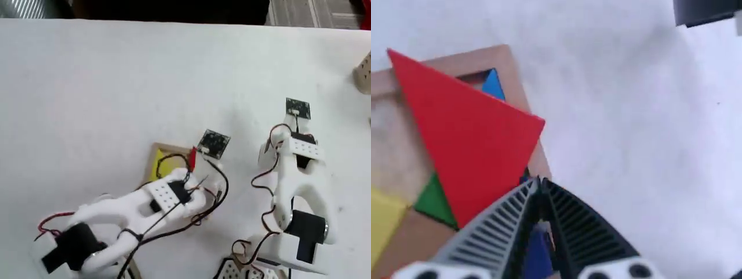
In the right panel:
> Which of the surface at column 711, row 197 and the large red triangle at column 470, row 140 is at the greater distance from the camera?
It's the surface at column 711, row 197.
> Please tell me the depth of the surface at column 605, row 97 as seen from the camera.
Somewhere near 5.4 inches.
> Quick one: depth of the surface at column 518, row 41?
5.1 inches or so.
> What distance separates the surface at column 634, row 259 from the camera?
Close to 3.0 inches.
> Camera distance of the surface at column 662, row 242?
Approximately 5.6 inches.
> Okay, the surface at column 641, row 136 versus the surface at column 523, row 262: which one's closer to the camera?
It's the surface at column 523, row 262.
